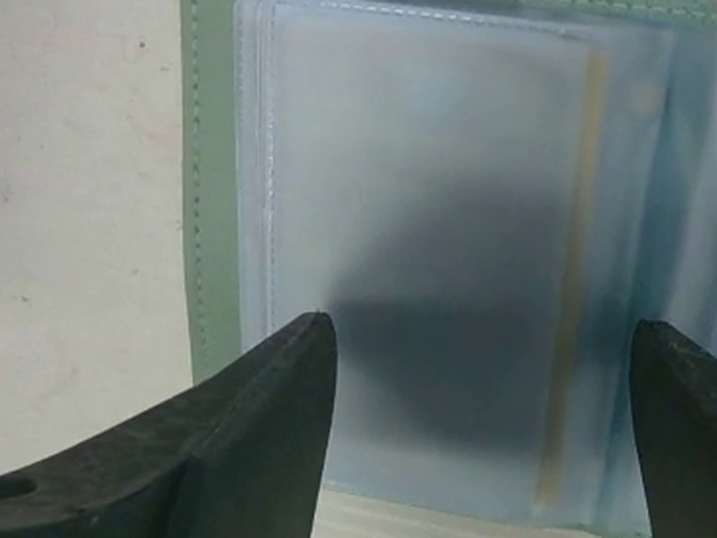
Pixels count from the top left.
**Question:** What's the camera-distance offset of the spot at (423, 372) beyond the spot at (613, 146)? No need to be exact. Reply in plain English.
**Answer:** The spot at (423, 372) sits 0.03 metres further back.

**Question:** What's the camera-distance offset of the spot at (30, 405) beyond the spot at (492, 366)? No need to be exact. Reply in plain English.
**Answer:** The spot at (30, 405) sits 0.05 metres further back.

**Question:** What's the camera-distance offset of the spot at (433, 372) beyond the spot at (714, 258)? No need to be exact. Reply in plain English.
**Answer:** The spot at (433, 372) sits 0.03 metres further back.

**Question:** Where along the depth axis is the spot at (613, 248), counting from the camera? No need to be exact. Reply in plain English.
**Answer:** About 0.14 metres from the camera.

